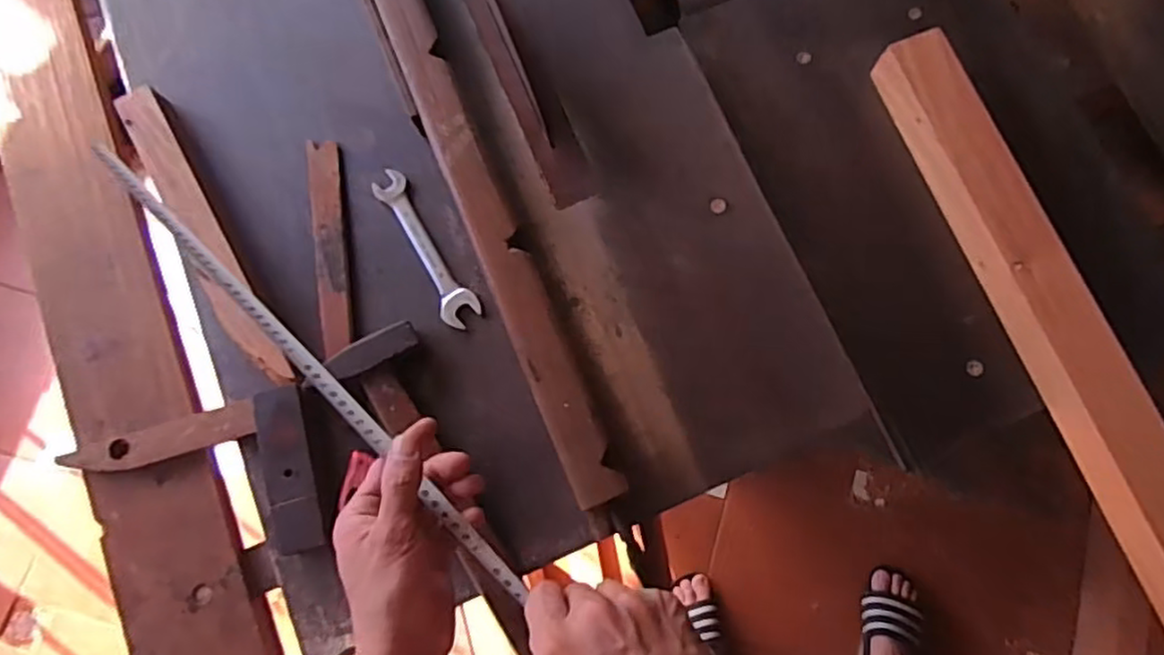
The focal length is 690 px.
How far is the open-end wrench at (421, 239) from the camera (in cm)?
61.0
